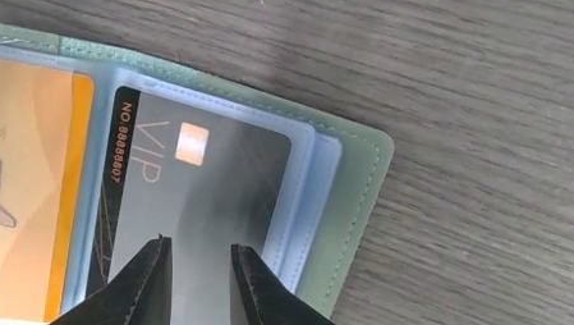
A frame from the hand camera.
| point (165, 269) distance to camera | 5.6 inches. |
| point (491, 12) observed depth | 5.6 inches. |
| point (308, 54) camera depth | 6.1 inches. |
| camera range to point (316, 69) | 6.1 inches. |
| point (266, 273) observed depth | 4.7 inches. |
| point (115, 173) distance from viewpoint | 6.3 inches. |
